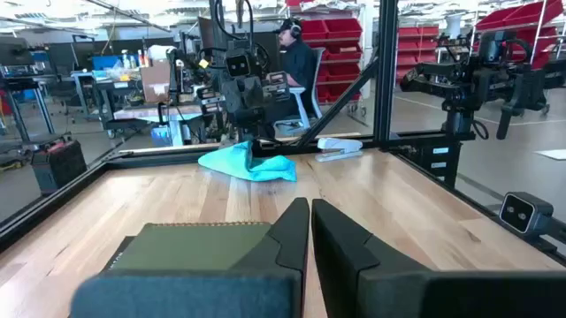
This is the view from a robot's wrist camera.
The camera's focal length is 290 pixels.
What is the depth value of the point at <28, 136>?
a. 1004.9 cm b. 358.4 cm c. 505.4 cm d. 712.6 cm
b. 358.4 cm
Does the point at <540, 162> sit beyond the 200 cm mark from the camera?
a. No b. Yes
b. Yes
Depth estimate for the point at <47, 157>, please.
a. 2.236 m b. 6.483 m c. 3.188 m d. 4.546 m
a. 2.236 m
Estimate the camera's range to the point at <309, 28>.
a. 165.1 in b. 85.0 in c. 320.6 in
a. 165.1 in
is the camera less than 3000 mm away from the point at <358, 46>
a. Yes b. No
b. No
